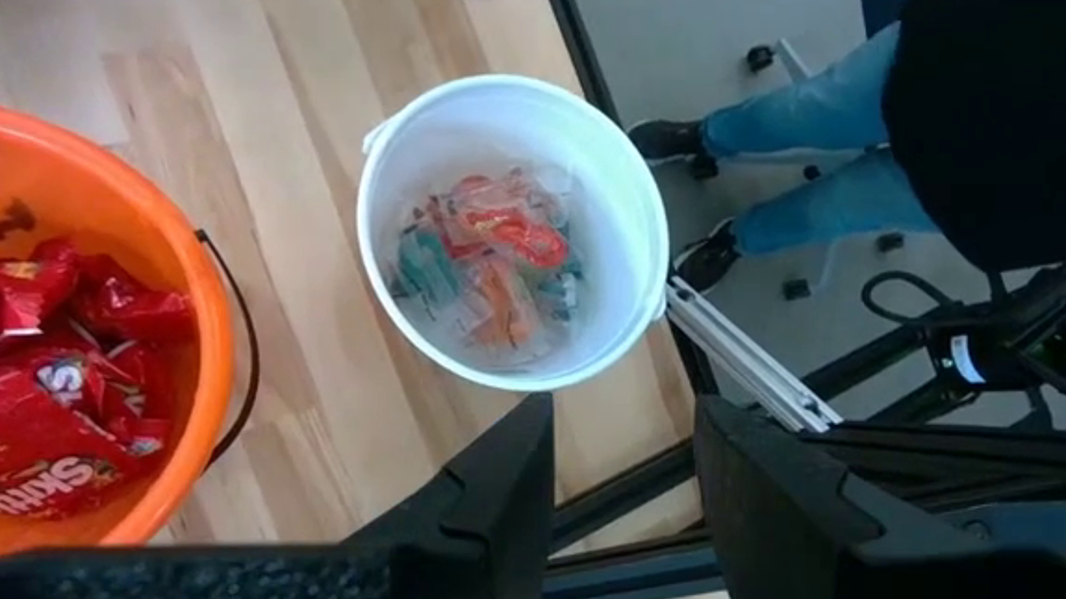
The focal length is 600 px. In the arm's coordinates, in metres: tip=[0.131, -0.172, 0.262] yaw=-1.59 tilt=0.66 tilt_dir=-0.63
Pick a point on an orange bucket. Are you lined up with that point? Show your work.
Orange bucket: pixel (95, 204)
Going straight down, the gripper lands at: (404, 424)
Error right in the picture ≈ -0.133 m
Error up in the picture ≈ 0.080 m
Picture right, in the arm's axes = (cos(yaw), sin(yaw)) = (cos(-1.59), sin(-1.59)) = (-0.019, -1.000)
Picture up, in the arm's axes = (-sin(yaw), cos(yaw)) = (1.000, -0.019)
Move = error right × picture right + error up × picture up = -0.133 × (-0.019, -1.000) + 0.080 × (1.000, -0.019) = (0.083, 0.131) m
Target = tip + move = (0.131, -0.172) + (0.083, 0.131) = (0.214, -0.041) m
Distance to move = √(0.083² + 0.131²) = 0.155 m
Lined up (within 0.02 m)? 0.155 ≥ 0.02, so no
